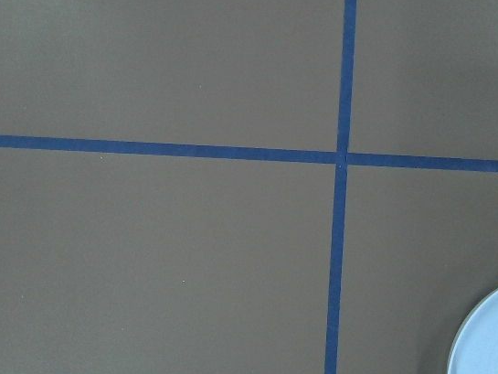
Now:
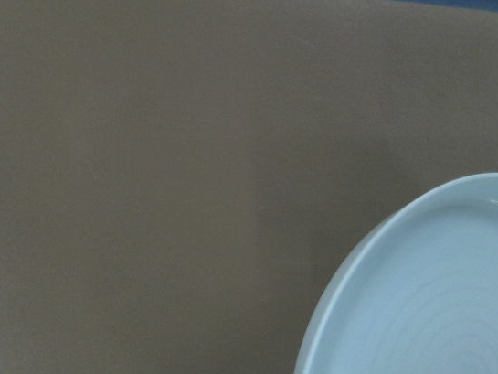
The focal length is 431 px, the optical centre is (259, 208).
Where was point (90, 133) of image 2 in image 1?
[394, 254]
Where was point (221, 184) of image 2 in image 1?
[464, 288]
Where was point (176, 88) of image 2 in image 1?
[443, 231]
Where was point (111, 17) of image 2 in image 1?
[412, 192]
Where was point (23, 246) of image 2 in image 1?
[355, 312]
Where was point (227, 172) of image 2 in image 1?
[468, 281]
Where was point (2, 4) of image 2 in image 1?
[358, 186]
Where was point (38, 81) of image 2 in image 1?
[371, 226]
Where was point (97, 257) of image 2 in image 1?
[391, 322]
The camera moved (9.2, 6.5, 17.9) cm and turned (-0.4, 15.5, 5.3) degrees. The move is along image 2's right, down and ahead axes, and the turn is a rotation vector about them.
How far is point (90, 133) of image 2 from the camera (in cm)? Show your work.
Match in image 1: (394, 254)
Lens distortion: small
Corrected for the turn = (394, 254) rotated by (0.4, -15.5, -5.3) degrees = (277, 242)
Shift in x = 277 - 90 = 187 px
Pixels from centre = 277 - 259 = 18 px
Depth = (focal length × move right - pixels from centre × move ahead) / shift = (431 × 9.2 - 18 × 17.9) / 187 = (3965.2 - 322.2) / 187 = 3643 / 187 = 19.5 cm
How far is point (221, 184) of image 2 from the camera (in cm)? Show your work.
Match in image 1: (464, 288)
Lens distortion: small
Corrected for the turn = (464, 288) rotated by (0.4, -15.5, -5.3) degrees = (340, 266)
Shift in x = 340 - 221 = 119 px
Pixels from centre = 340 - 259 = 81 px
Depth = (focal length × move right - pixels from centre × move ahead) / shift = (431 × 9.2 - 81 × 17.9) / 119 = (3965.2 - 1449.9) / 119 = 2515.3 / 119 = 21.1 cm
